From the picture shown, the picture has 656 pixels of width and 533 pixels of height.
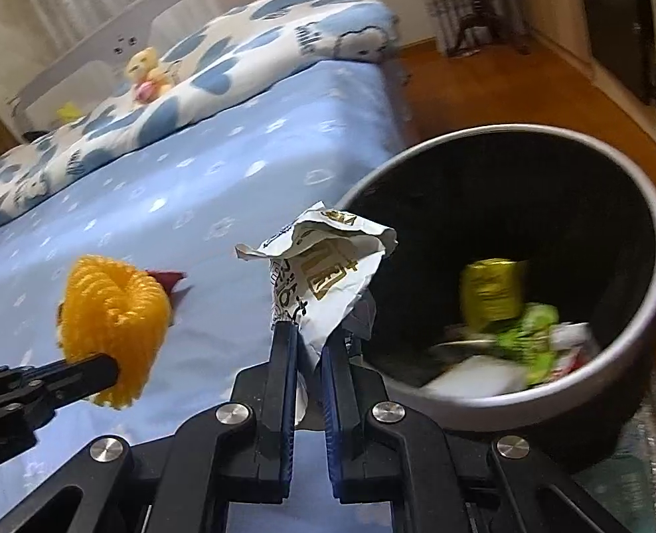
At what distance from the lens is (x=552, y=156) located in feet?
0.76

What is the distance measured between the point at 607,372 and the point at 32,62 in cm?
305.5

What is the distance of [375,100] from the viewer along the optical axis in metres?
0.76

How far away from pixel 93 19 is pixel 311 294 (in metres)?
2.83

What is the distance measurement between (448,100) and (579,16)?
0.70 m

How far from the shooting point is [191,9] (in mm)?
1358

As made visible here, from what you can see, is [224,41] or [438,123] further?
[438,123]

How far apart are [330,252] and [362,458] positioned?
7.1 cm

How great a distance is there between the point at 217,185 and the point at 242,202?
0.422ft

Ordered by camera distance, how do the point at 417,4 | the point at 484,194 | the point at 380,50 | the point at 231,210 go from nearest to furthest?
the point at 484,194, the point at 231,210, the point at 380,50, the point at 417,4

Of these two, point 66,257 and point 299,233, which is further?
point 66,257

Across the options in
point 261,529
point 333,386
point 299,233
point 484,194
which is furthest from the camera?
point 484,194

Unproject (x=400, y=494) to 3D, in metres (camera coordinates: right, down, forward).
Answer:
(0.014, 0.043, 0.067)

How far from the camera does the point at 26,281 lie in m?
0.78

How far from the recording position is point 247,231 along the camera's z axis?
0.47 meters

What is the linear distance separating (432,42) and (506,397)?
7.979 ft

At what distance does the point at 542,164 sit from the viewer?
241mm

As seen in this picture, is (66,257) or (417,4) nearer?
(66,257)

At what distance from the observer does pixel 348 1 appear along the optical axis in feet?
3.11

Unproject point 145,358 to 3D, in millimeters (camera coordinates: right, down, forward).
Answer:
(-81, 43, 168)

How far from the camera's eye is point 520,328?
0.949 ft

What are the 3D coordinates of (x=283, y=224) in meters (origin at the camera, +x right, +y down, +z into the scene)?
(-0.050, -0.047, 0.458)

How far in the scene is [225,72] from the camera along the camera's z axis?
0.95 m
